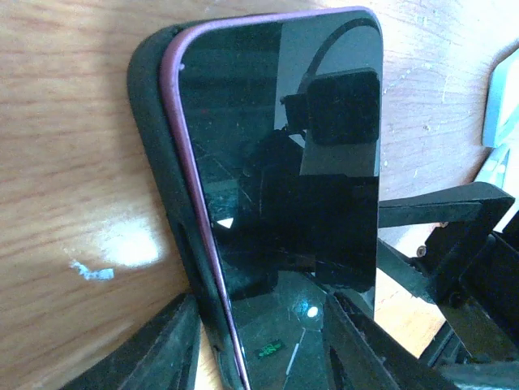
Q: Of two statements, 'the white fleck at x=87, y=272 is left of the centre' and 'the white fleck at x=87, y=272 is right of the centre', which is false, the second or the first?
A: The second
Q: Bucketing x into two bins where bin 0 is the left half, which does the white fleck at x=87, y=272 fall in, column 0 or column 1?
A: Column 0
